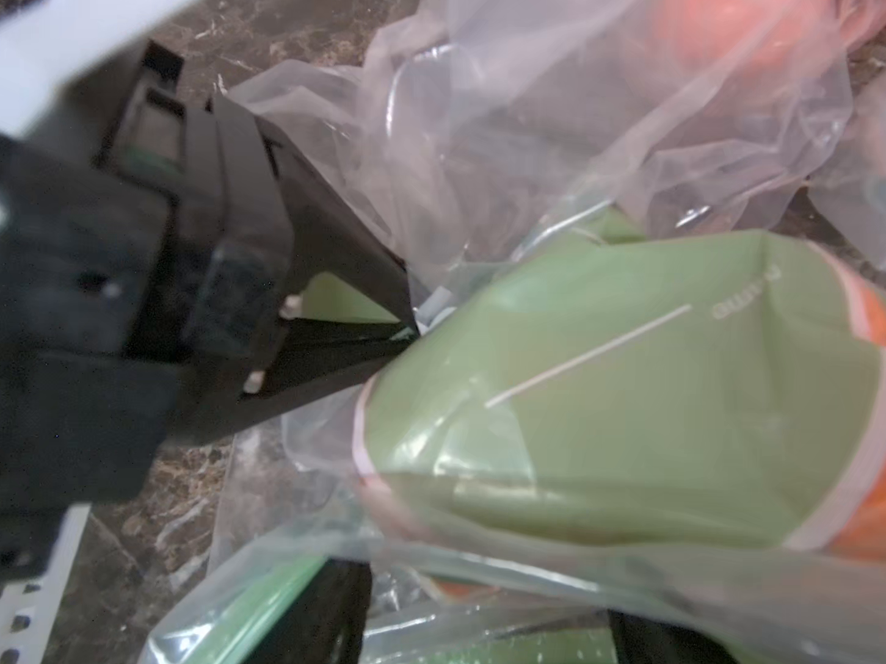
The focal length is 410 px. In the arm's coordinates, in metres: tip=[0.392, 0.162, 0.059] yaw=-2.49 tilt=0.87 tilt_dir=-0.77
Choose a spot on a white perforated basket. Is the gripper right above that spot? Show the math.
White perforated basket: pixel (6, 617)
Spot straight below the gripper: (511, 544)
Gap right in the picture ≈ -0.180 m
Gap up in the picture ≈ -0.025 m
Picture right, in the arm's axes = (cos(yaw), sin(yaw)) = (cos(-2.49), sin(-2.49)) = (-0.795, -0.606)
Picture up, in the arm's axes = (-sin(yaw), cos(yaw)) = (0.606, -0.795)
Move = gap right * picture right + gap up * picture up = -0.180 * (-0.795, -0.606) + (-0.025) * (0.606, -0.795) = (0.128, 0.129) m
New position = tip + move = (0.392, 0.162) + (0.128, 0.129) = (0.520, 0.291) m
Distance to move = sqrt(0.128^2 + 0.129^2) = 0.182 m
Lined up (within 0.02 m)? 0.182 >= 0.02, so no
